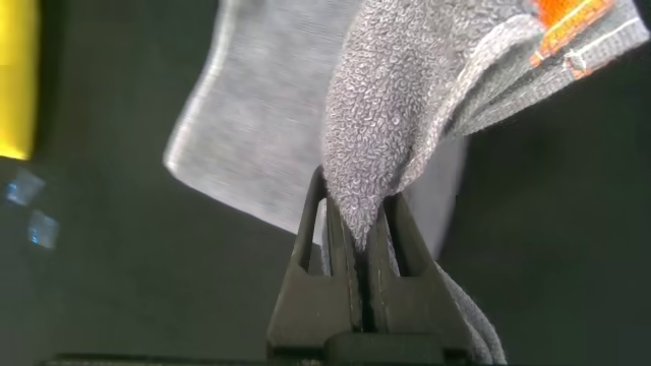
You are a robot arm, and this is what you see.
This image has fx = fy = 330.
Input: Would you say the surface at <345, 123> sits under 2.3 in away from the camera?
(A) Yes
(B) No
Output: B
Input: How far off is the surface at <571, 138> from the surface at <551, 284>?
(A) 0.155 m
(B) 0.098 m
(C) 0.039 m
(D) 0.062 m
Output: B
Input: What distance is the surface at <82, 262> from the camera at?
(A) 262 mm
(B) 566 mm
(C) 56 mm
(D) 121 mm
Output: A
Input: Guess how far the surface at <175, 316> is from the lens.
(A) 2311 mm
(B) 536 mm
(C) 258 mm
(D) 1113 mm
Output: C
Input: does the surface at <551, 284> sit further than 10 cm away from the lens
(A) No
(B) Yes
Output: B
